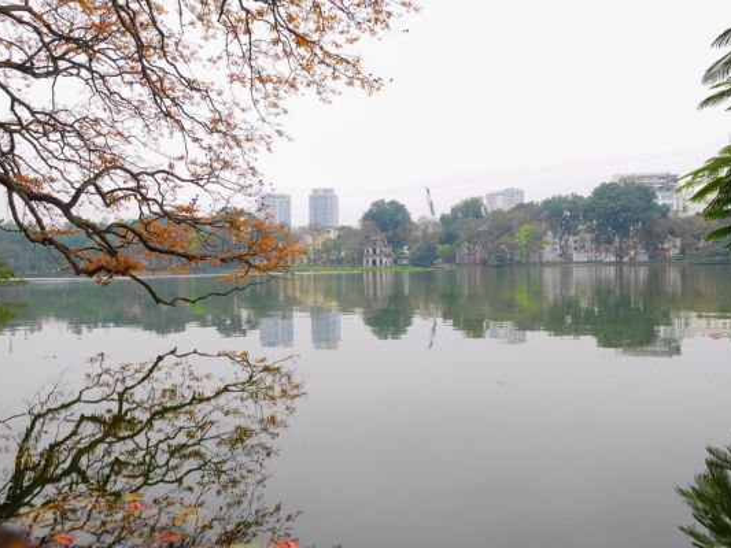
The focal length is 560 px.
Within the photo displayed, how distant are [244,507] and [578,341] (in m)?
10.4

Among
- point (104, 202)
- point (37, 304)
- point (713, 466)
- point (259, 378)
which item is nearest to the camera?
point (713, 466)

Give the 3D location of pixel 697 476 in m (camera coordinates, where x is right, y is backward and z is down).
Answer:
(3.22, -5.36, 1.96)

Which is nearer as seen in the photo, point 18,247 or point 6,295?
point 6,295

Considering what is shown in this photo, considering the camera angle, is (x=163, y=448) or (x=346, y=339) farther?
(x=346, y=339)

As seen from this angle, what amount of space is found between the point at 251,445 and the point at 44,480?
81.3 inches

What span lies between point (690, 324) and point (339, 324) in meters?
10.4

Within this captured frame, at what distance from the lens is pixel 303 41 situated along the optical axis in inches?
256

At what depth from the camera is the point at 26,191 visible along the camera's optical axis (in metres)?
6.97

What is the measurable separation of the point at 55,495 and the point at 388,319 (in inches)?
570

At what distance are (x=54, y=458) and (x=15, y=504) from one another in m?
1.16

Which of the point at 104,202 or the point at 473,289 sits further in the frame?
the point at 473,289

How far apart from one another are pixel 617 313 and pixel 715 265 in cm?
6658

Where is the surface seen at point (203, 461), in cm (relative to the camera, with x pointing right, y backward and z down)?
(-173, -596, 200)

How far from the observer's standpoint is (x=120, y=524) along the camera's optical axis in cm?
453

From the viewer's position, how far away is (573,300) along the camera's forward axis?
81.3ft

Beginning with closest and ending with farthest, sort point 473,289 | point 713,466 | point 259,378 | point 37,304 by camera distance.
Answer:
point 713,466 → point 259,378 → point 37,304 → point 473,289

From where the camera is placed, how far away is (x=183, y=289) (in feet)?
135

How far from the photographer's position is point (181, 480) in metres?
5.47

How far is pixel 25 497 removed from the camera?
16.8 ft

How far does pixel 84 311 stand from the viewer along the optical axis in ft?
79.0

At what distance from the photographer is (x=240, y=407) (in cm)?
802

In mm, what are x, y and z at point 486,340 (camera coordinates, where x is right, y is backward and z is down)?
(3039, -13951, 1674)
